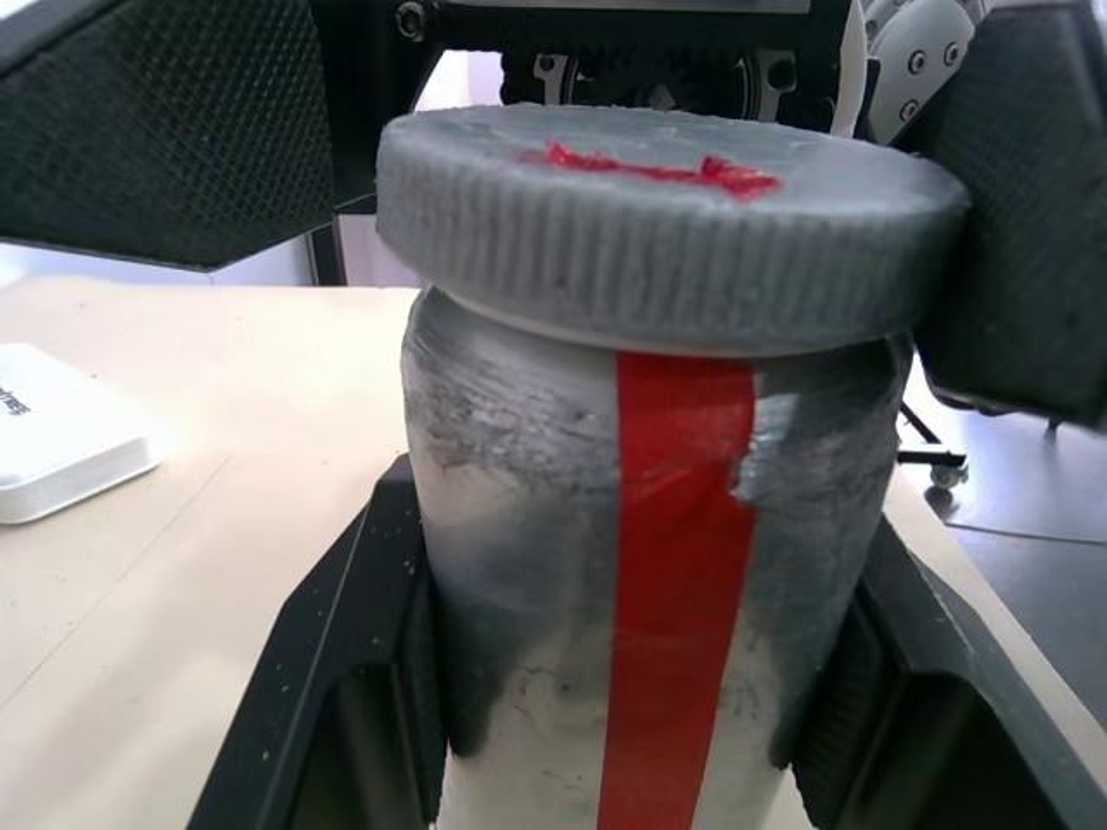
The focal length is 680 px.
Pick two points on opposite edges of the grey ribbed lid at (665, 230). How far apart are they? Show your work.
True size ≈ 4.8 cm
Edges: (380, 206), (945, 255)
Size in pixels = √((945 - 380)² + (255 - 206)²) = 567 px
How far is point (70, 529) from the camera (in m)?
0.340
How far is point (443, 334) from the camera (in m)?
0.057
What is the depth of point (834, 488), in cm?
5.6
